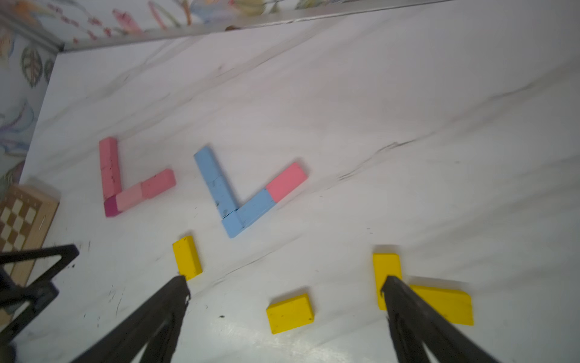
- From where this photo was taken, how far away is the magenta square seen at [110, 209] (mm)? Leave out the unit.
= 378
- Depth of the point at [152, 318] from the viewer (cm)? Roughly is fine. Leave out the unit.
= 7
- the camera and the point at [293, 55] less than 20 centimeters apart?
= Nope.
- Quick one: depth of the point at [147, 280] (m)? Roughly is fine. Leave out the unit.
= 0.35
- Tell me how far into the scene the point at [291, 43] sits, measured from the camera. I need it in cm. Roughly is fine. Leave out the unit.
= 37
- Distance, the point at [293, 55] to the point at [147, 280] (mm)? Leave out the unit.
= 446
